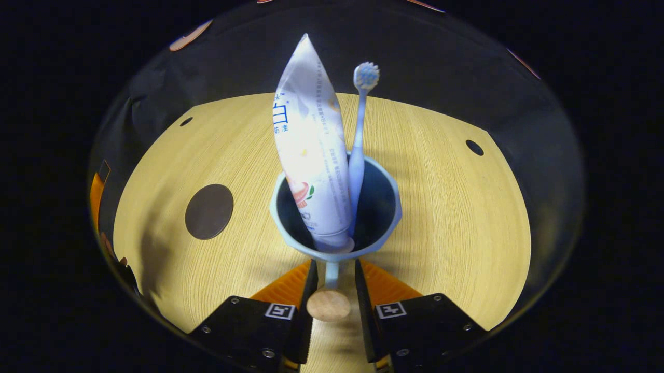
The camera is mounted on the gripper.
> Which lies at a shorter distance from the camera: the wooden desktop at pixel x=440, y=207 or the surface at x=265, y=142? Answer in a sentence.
Between the surface at x=265, y=142 and the wooden desktop at pixel x=440, y=207, the nearer to the camera turns out to be the wooden desktop at pixel x=440, y=207.
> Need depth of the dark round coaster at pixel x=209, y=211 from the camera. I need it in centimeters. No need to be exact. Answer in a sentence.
The z-distance from the camera to the dark round coaster at pixel x=209, y=211 is 20 centimeters.
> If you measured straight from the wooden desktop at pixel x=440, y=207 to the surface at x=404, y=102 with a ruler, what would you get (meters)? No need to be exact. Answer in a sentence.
The distance of the wooden desktop at pixel x=440, y=207 from the surface at x=404, y=102 is about 0.38 meters.
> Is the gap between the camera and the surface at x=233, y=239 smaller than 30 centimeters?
Yes
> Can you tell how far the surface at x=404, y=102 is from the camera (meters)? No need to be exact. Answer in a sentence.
The camera sees the surface at x=404, y=102 at a depth of 0.39 meters.
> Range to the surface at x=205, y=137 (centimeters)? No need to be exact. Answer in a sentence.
The surface at x=205, y=137 appears at a camera distance of 30 centimeters.
